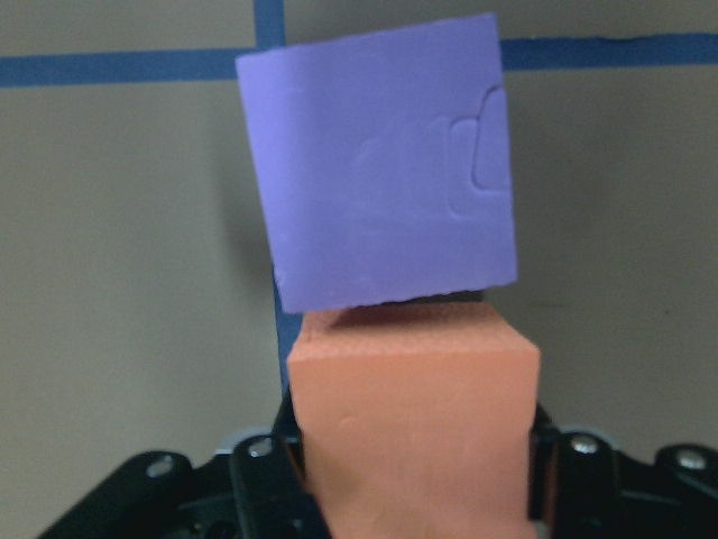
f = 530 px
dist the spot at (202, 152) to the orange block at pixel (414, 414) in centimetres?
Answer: roughly 11.7cm
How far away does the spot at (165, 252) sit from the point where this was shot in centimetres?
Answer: roughly 18.9cm
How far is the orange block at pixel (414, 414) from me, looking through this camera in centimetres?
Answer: roughly 11.8cm
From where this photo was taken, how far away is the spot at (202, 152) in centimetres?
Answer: roughly 18.0cm
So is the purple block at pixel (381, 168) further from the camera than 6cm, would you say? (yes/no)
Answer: yes
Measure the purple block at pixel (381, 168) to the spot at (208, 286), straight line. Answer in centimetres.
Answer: roughly 9.9cm
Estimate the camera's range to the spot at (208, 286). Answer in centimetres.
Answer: roughly 19.1cm
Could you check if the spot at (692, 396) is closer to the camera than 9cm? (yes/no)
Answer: no
